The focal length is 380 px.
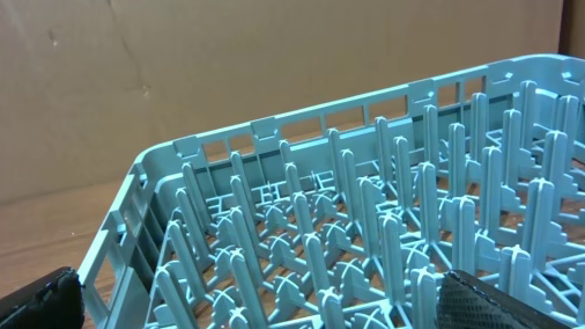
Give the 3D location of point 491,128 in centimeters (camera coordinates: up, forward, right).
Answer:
(4.4, 46.7, 23.7)

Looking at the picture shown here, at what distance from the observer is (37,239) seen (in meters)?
0.49

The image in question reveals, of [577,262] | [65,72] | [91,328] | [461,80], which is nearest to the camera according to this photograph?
[577,262]

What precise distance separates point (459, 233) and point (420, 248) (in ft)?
0.25

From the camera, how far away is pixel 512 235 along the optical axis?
1.105 feet

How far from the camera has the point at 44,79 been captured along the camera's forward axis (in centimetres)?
53.4

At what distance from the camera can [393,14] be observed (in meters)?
0.56

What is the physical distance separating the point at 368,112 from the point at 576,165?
0.22 meters

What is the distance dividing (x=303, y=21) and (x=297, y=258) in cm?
35.4

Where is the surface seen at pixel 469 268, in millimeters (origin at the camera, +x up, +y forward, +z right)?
(-75, 288, 129)

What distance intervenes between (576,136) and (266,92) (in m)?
0.39

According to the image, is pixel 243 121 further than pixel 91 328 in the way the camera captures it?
Yes

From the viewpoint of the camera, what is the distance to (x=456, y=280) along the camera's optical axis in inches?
3.66

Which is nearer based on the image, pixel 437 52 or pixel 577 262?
pixel 577 262

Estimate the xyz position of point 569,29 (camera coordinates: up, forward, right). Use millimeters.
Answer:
(205, 598, 419)

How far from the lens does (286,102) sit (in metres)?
0.60

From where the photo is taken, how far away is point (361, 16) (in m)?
0.55

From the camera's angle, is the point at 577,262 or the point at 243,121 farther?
the point at 243,121

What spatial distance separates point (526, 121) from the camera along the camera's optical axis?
44.3 centimetres

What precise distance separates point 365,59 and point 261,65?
0.16 m

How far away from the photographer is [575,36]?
596mm

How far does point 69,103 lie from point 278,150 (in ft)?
1.17

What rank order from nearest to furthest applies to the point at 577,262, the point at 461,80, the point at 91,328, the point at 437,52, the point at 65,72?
1. the point at 577,262
2. the point at 91,328
3. the point at 461,80
4. the point at 65,72
5. the point at 437,52
